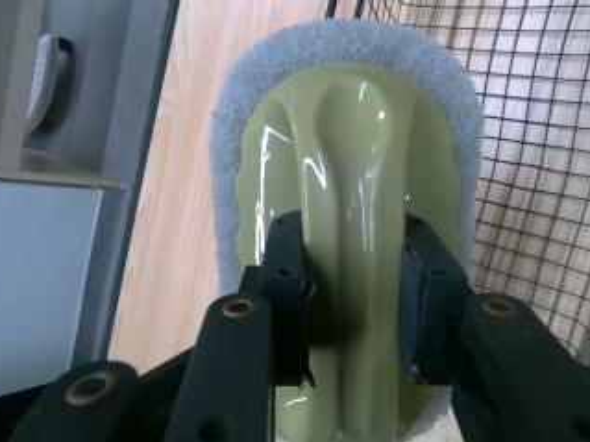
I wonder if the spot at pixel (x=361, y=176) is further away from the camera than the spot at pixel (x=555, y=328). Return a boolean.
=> false
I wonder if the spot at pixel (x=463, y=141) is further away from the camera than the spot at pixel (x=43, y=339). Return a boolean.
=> false
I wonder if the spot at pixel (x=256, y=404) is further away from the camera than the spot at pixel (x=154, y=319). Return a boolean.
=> false
